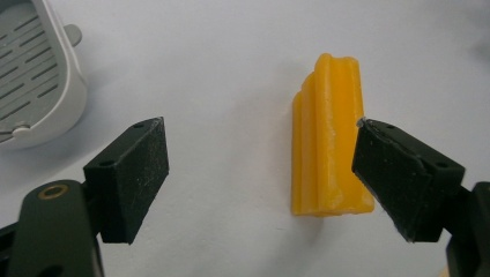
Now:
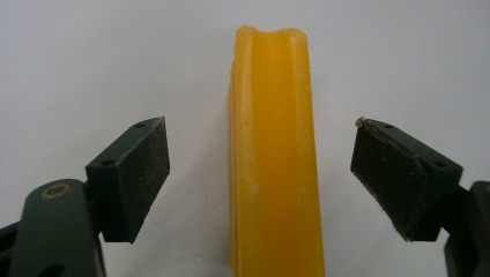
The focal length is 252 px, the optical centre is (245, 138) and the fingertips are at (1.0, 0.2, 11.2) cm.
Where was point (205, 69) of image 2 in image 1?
[277, 87]
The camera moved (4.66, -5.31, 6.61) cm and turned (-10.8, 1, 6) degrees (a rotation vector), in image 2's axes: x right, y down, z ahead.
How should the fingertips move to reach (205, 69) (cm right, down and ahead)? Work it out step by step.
Match in image 1: (277, 87)
Lens distortion: small
Corrected for the turn = (277, 87) rotated by (10.8, -1, -6) degrees = (266, 32)
Disparity in x = 266 − 205 = 61 px
Pixels from centre = 266 − 245 = 21 px
Depth = (focal length × move right − pixels from centre × move ahead) / disparity = (252 × 4.66 − 21 × 6.61) / 61 = (1174.32 − 138.81) / 61 = 1035.51 / 61 = 17.0 cm
Right of the camera = (x − centre x) × depth / focal length = (205 − 245) × 17.0 / 252 = -2.7 cm
Down from the camera = (y − centre y) × depth / focal length = (69 − 138) × 17.0 / 252 = -4.7 cm
Offset = (right, down, depth) − fingertips = (-2.7, -4.7, 17.0) − (1.0, 0.2, 11.2) = (-3.7, -4.9, 5.8) cm
Between the fingers? no
